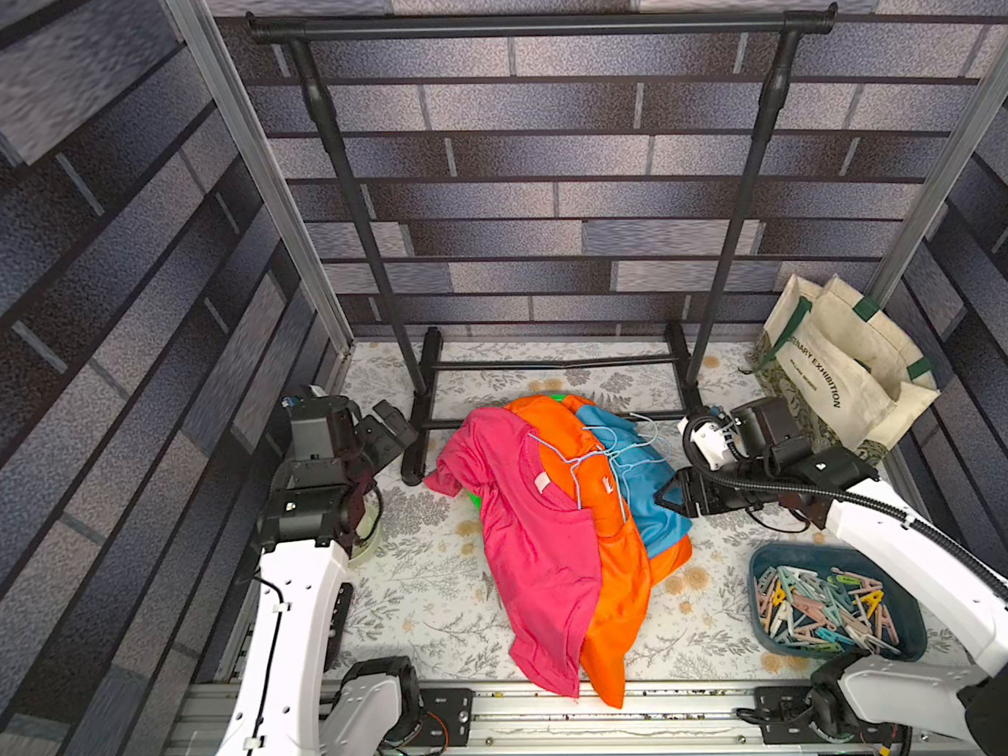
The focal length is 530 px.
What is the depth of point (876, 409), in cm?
86.3
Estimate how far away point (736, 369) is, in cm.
117.7
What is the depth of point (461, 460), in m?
0.909
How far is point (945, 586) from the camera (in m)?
0.459
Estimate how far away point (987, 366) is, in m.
0.867
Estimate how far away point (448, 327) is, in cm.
125.7
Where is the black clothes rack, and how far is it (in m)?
(682, 364), 1.151 m
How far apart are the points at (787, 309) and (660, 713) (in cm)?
75.4
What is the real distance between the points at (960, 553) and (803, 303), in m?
0.603
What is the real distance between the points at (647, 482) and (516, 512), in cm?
22.0
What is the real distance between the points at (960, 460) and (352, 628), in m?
1.057
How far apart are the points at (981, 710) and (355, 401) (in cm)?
108.3
